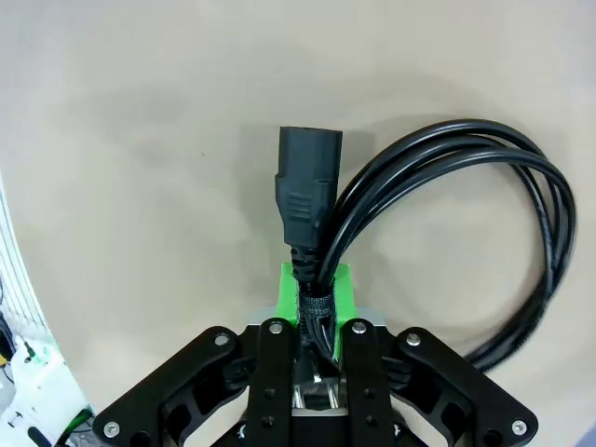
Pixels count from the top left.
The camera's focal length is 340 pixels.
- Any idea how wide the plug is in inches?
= 0.8
